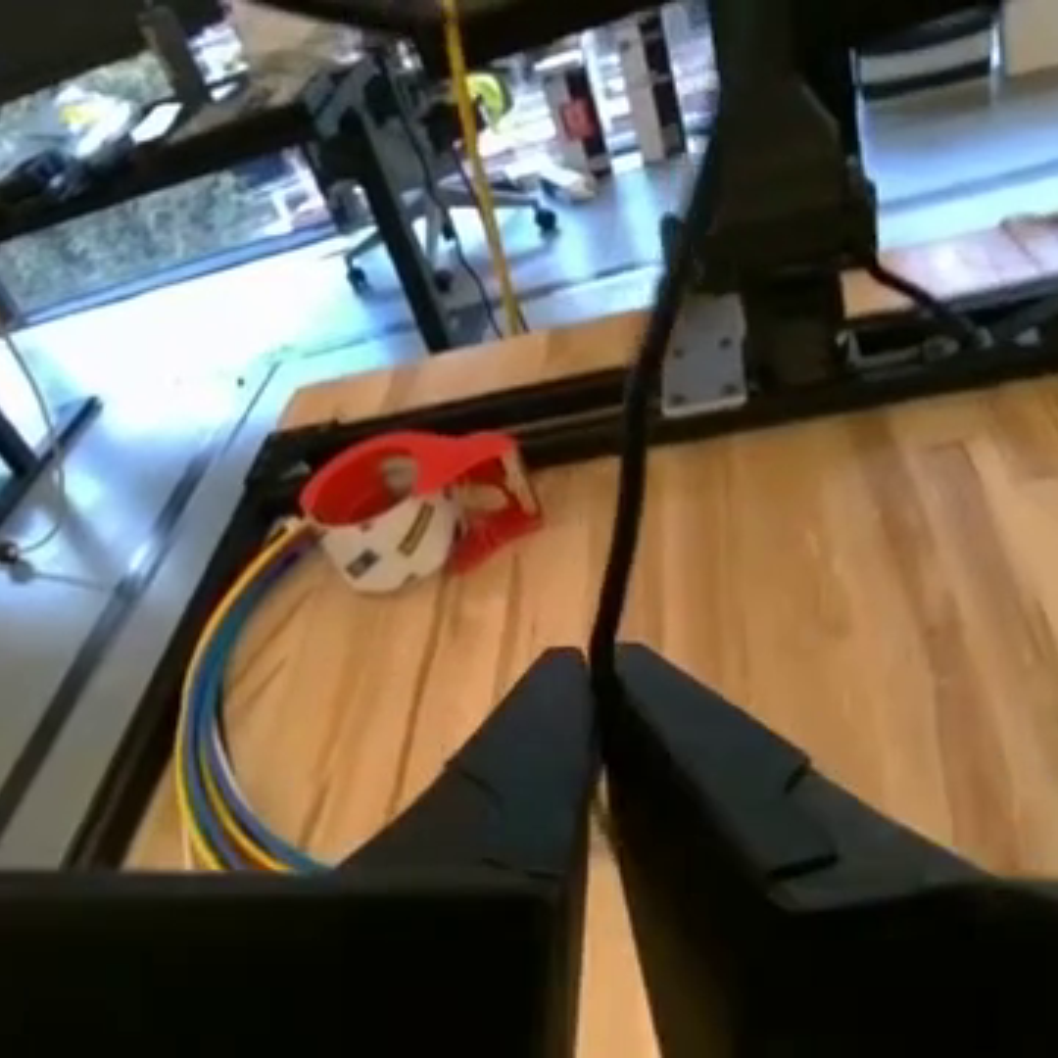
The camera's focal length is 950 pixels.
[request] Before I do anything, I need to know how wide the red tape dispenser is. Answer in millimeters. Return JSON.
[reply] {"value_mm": 121}
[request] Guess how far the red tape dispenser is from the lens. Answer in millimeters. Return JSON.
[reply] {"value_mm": 538}
